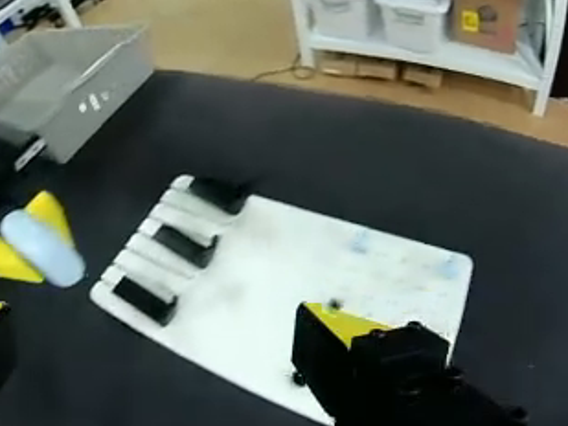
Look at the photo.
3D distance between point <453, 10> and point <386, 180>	1.47m.
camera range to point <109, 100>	0.48m.
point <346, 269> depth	0.31m.
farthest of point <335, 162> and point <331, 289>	Point <335, 162>.
